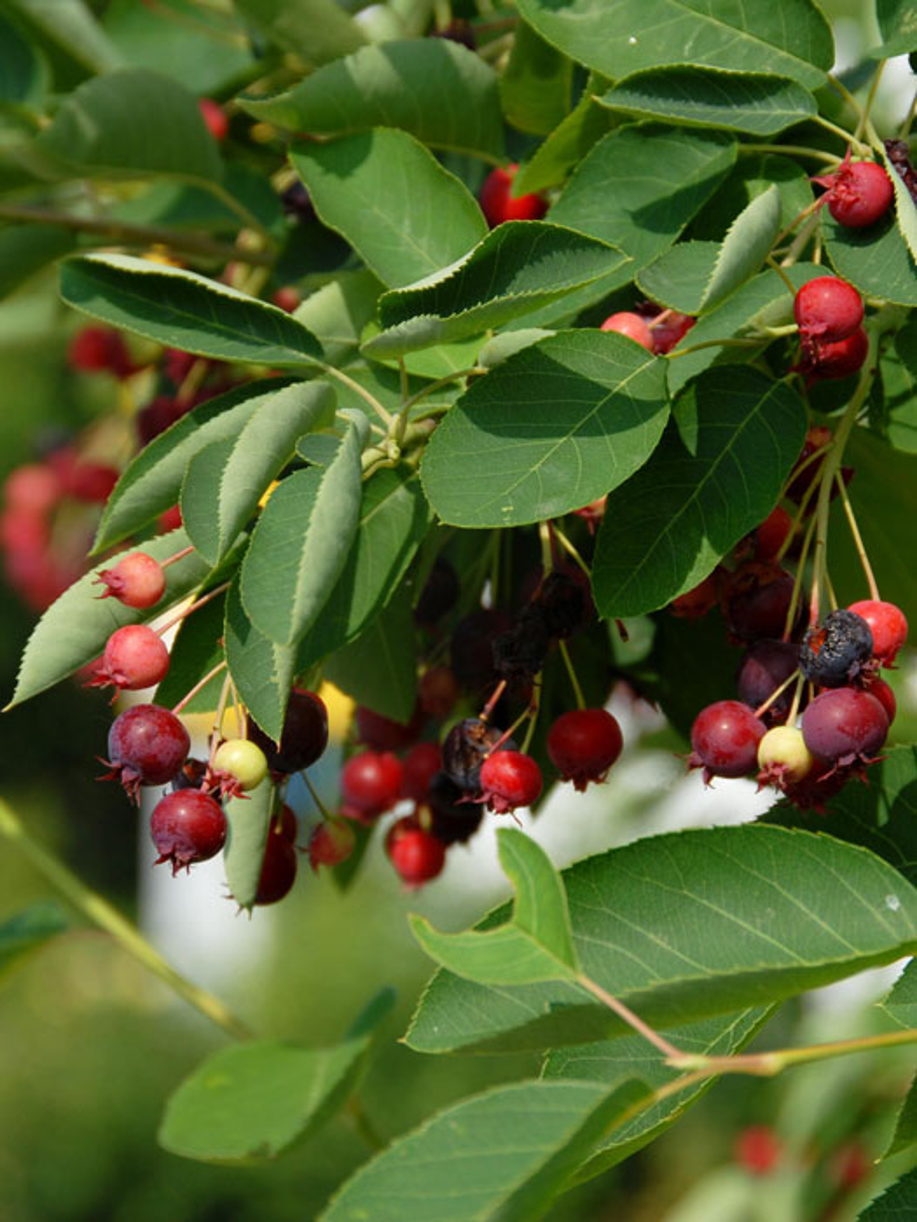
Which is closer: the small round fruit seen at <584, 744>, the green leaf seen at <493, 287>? Closer: the green leaf
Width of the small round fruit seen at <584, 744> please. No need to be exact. I'd estimate 1cm.
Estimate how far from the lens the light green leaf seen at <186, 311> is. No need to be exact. It's 25cm away.
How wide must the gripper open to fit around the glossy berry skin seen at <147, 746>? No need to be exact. Somewhere near 1cm.
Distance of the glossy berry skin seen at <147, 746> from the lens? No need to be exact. I'd estimate 24cm.
